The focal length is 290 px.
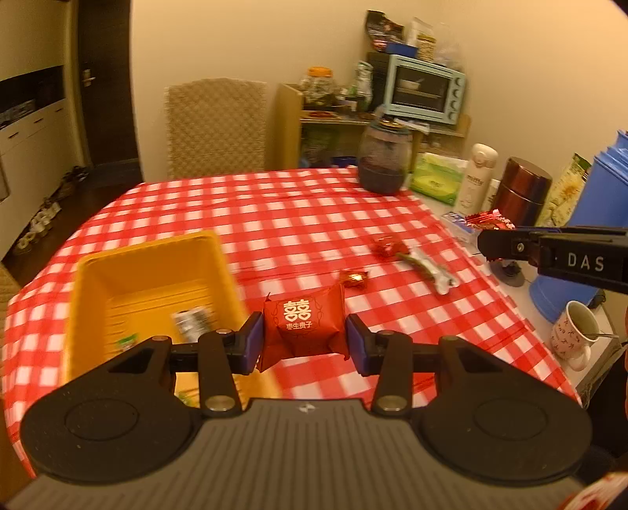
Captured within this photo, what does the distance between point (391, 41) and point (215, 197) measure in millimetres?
1096

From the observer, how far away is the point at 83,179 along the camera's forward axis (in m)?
2.27

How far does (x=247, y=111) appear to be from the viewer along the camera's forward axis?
112.9 cm

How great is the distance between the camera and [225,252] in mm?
466

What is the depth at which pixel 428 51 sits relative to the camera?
1.06 meters

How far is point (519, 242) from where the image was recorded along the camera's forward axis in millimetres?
142

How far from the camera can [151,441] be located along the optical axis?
0.04 m

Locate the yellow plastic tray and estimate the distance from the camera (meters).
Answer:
[149, 283], 0.375 meters

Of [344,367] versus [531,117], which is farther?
[531,117]

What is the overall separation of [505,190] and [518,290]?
0.647ft

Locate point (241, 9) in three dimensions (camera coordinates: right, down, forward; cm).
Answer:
(-30.0, -110.4, 99.9)

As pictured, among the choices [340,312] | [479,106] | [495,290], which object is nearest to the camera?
[340,312]

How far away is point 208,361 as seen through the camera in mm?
80

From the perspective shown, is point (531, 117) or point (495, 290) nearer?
point (495, 290)

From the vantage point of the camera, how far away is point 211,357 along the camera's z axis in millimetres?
83

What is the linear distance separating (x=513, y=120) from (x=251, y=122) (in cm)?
115.6

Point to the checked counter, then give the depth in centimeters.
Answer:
(298, 220), 55.5 centimeters

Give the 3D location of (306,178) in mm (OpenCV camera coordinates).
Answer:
(1, -170, 712)

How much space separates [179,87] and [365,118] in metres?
0.80
